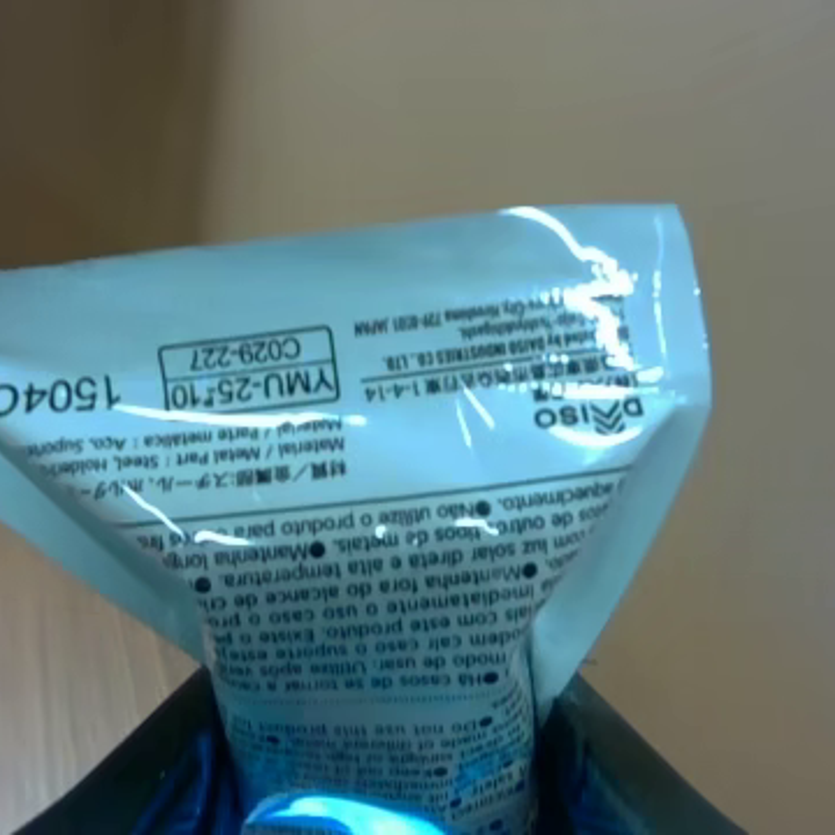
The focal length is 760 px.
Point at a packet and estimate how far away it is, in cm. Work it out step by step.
Location: (337, 439)
Edge pixels: (241, 244), (309, 787)
Size in pixels = √((309 - 241)² + (787 - 244)²) = 547 px
True size ≈ 5.2 cm
Depth = focal length × true size / size in pixels = 760 × 5.2 / 547 = 7.2 cm
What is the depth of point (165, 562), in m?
0.067
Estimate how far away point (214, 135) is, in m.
0.782
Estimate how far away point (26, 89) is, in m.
0.731
